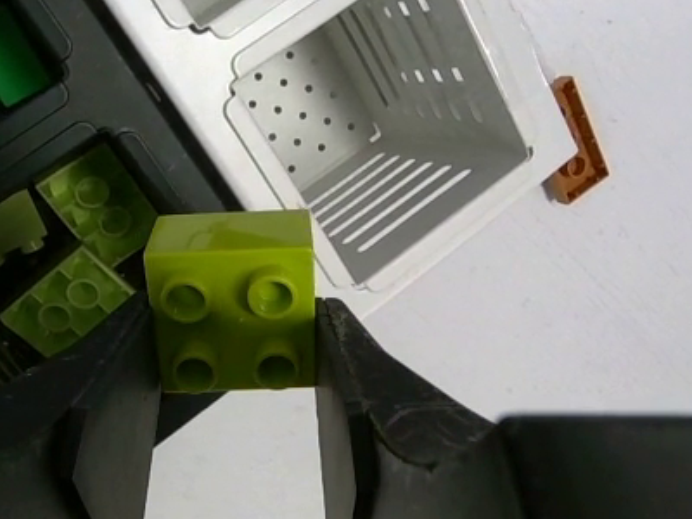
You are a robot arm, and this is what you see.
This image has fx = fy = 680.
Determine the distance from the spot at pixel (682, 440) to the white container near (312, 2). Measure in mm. 175
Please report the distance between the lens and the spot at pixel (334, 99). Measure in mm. 310
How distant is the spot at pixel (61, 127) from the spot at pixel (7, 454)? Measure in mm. 128
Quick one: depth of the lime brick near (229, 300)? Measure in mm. 134
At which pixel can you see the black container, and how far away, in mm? (96, 40), 168 millimetres
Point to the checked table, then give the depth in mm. Not in view.
